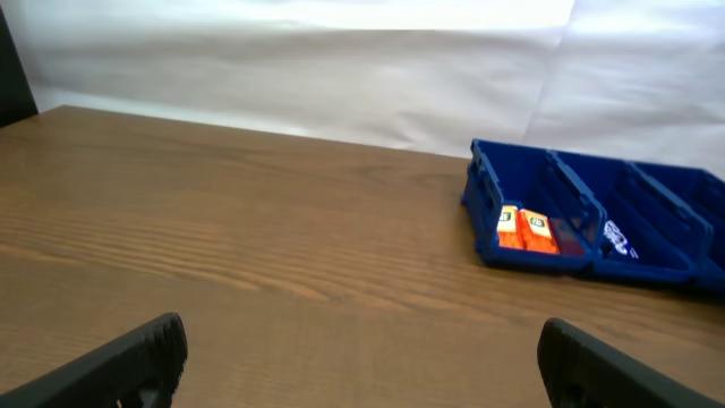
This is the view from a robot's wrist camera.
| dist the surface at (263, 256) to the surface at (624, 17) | 55.5 centimeters |
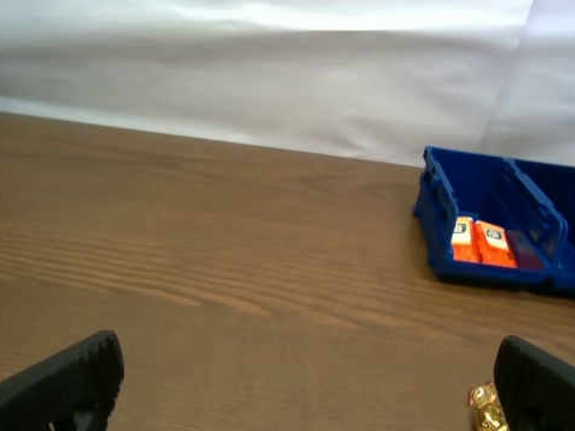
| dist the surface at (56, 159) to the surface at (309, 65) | 37.0 centimeters |
